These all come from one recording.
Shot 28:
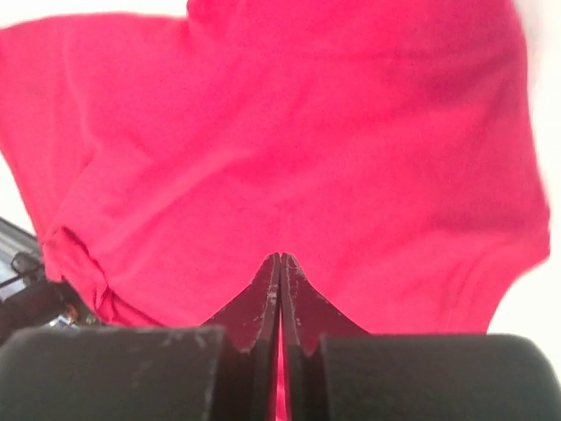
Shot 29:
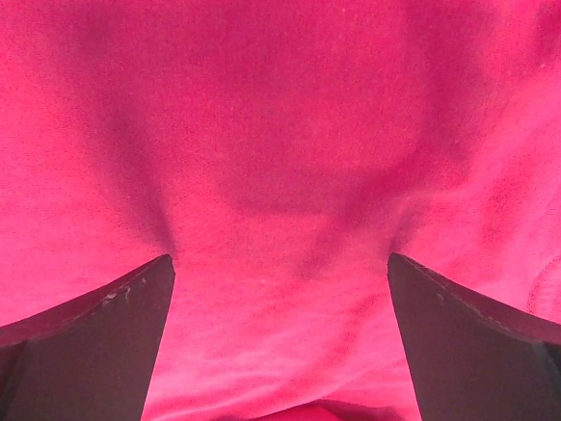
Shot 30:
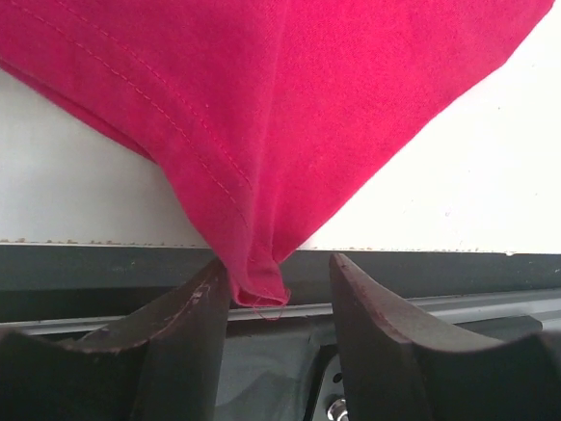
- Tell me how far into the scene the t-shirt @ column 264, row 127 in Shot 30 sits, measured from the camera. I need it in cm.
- 12 centimeters
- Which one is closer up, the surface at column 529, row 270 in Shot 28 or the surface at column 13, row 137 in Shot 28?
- the surface at column 529, row 270 in Shot 28
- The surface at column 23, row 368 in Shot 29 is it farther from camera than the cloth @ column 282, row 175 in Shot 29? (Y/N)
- N
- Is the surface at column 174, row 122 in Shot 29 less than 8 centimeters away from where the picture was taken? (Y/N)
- N
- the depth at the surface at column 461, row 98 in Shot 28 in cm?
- 21 centimeters
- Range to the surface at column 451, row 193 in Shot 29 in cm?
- 13 centimeters
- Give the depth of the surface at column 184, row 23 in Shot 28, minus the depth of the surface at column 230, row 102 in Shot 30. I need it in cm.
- 17 centimeters
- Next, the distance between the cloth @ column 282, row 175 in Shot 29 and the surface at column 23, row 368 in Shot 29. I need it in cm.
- 9 centimeters
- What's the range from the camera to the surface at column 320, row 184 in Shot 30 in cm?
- 15 centimeters
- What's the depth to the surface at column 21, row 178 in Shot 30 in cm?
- 11 centimeters
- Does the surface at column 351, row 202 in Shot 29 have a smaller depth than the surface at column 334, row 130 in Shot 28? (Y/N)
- Y
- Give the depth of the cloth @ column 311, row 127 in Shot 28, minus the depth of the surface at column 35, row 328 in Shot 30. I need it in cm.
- 13 centimeters
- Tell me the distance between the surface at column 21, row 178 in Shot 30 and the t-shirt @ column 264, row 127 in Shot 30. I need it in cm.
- 7 centimeters
